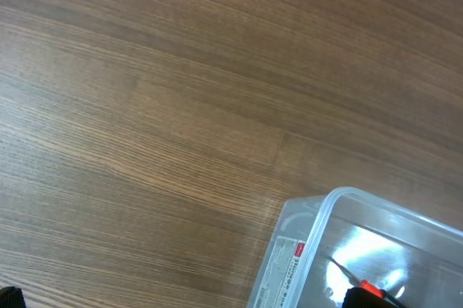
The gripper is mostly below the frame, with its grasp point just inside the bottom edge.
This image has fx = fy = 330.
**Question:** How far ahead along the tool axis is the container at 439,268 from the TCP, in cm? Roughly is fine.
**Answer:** 23 cm

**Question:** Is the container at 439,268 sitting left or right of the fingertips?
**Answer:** right

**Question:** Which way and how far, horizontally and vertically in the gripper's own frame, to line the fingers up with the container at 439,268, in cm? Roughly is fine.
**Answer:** right 29 cm, down 18 cm

